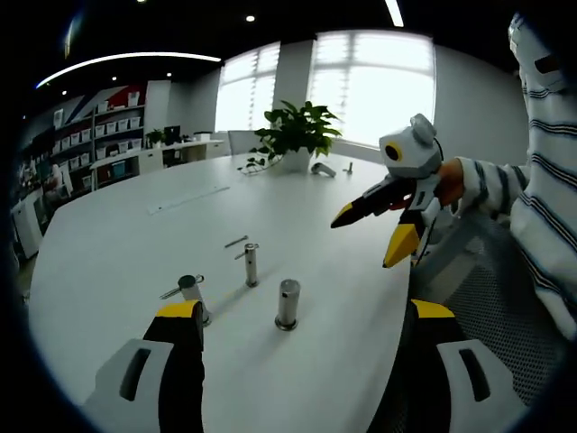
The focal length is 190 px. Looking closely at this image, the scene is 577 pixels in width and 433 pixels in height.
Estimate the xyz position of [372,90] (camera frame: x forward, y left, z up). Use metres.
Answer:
(1.936, -0.938, 1.697)

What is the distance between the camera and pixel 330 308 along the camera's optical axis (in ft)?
0.743

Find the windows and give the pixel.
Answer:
(374,86)

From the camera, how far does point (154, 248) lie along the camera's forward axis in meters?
0.276

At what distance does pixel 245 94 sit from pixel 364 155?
2605 millimetres

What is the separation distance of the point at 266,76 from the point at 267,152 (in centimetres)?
296.7

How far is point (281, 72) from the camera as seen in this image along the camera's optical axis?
238.0 cm

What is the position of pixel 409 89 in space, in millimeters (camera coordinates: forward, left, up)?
(1672, -1361, 1637)

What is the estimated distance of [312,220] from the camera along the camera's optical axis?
452 millimetres

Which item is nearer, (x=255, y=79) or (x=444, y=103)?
(x=444, y=103)

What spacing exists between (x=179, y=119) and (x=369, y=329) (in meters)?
5.990

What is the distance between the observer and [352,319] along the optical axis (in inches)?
8.35

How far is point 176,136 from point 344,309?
392.7 centimetres

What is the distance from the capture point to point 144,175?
72.2 centimetres

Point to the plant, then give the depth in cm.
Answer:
(292, 134), 83.5 cm

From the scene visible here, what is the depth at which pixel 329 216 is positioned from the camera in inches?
19.19

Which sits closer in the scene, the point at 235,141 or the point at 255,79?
the point at 235,141

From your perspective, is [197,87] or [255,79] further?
[197,87]

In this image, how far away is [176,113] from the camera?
3.841 m
